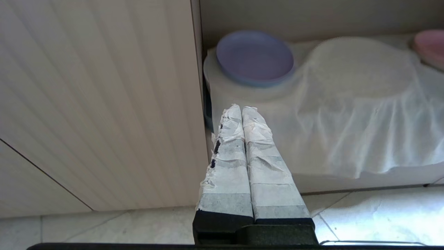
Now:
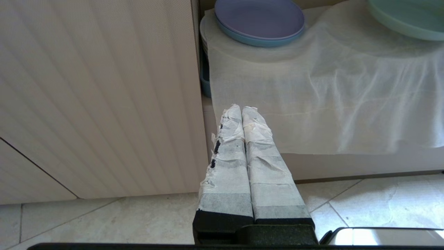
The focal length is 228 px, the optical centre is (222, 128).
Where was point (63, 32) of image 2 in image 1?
[96, 91]
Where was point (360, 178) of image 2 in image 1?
[349, 191]
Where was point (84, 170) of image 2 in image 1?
[101, 188]
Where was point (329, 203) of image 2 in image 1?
[320, 215]
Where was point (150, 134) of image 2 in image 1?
[160, 161]
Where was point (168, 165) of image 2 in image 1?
[175, 184]
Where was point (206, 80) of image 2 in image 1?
[209, 116]
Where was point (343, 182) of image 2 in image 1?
[333, 195]
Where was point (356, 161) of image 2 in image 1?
[343, 178]
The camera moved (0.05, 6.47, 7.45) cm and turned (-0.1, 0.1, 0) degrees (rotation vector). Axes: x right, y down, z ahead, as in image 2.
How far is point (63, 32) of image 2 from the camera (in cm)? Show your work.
In image 1: (96, 91)
Lens distortion: small
Corrected for the turn = (96, 91) rotated by (0.1, -0.1, 0) degrees = (95, 91)
Shift in y = 91 − 32 = 59 px
Pixels from centre = 91 − 128 = -37 px
Depth = (focal length × move down − pixels from centre × move ahead) / shift = (228 × 6.47 − (-37) × 7.45) / 59 = (1475.16 − (-275.65)) / 59 = 1750.81 / 59 = 29.7 cm
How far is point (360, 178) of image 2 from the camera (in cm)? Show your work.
In image 1: (349, 191)
Lens distortion: small
Corrected for the turn = (349, 191) rotated by (0.1, -0.1, 0) degrees = (348, 191)
Shift in y = 191 − 178 = 13 px
Pixels from centre = 191 − 128 = 63 px
Depth = (focal length × move down − pixels from centre × move ahead) / shift = (228 × 6.47 − 63 × 7.45) / 13 = (1475.16 − 469.35) / 13 = 1005.81 / 13 = 77.4 cm
